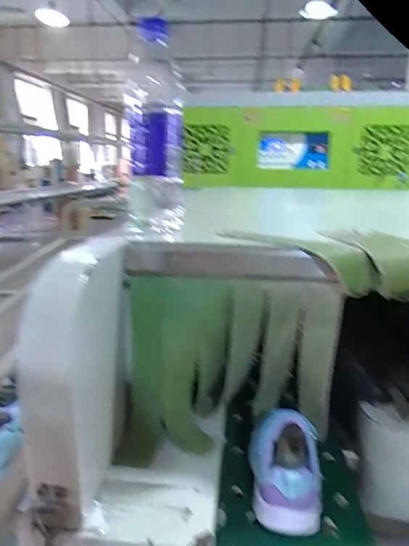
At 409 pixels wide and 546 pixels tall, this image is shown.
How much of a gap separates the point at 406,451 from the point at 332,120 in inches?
61.71

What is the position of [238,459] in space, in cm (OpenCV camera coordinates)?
(4.1, 22.2, 50.3)

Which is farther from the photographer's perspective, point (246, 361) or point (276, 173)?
point (276, 173)

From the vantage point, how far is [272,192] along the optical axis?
4.698 feet

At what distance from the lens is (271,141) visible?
5.856ft

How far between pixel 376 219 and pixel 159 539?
1244 millimetres

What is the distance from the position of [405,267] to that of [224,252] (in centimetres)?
16.4

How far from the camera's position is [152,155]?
1.593ft

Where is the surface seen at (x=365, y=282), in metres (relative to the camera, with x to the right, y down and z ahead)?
(0.151, 0.009, 0.399)

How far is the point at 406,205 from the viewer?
1390mm

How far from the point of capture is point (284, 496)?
1.225 ft

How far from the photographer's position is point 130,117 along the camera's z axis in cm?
48.2

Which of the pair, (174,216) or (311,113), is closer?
(174,216)

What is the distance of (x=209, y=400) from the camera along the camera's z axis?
0.458m

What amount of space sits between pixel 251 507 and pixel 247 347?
6.05 inches

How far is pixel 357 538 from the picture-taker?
1.278 feet

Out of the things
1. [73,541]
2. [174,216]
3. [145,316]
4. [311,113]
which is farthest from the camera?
[311,113]

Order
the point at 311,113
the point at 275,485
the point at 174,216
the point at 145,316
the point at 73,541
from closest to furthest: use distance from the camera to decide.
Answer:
the point at 73,541 → the point at 275,485 → the point at 145,316 → the point at 174,216 → the point at 311,113

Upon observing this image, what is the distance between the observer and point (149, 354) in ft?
1.446

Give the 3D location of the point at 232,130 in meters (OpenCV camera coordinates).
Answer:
(0.115, -0.589, 1.748)

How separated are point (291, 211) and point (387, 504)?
985mm

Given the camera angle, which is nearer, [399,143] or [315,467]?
[315,467]

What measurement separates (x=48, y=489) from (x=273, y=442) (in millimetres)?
211
